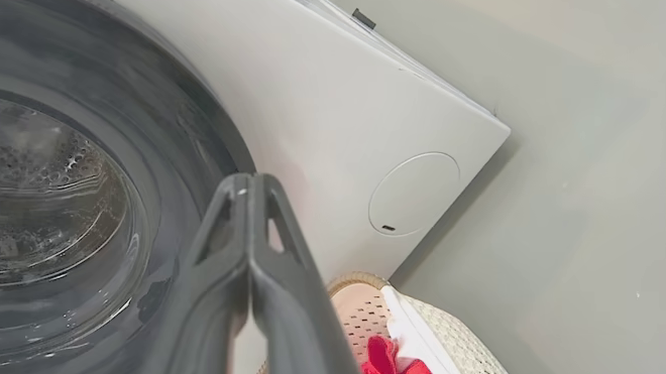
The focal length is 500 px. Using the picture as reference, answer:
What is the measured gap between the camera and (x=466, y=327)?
537mm

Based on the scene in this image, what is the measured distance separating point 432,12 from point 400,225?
38.8 cm

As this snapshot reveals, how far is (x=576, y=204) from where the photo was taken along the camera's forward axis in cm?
53.4

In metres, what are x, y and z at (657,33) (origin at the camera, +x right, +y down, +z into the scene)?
(0.322, -0.154, 0.526)

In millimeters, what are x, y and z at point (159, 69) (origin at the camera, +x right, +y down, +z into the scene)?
(-124, -85, 344)

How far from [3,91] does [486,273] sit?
0.51 meters

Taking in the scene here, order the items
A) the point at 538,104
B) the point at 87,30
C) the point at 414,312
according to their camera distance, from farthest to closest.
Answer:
the point at 538,104
the point at 414,312
the point at 87,30

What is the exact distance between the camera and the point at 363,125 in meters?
0.48

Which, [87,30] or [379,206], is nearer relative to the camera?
[87,30]

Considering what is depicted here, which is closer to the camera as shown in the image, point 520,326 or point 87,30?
point 87,30

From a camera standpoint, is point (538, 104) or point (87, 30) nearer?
point (87, 30)

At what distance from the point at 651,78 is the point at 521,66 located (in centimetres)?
15.1

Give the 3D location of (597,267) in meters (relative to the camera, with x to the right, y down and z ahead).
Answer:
(0.248, 0.076, 0.500)

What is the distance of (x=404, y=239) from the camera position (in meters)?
0.60

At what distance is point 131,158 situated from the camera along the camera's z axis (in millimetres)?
394

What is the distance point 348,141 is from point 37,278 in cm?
34.3

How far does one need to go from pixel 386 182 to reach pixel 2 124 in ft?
1.20

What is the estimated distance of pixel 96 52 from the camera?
32.5 centimetres

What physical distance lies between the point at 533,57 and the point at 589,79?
0.08 metres

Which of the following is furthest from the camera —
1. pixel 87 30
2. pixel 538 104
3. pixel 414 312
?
pixel 538 104

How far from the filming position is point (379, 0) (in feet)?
2.97

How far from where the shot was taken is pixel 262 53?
40.1 cm

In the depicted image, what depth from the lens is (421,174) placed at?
551 mm
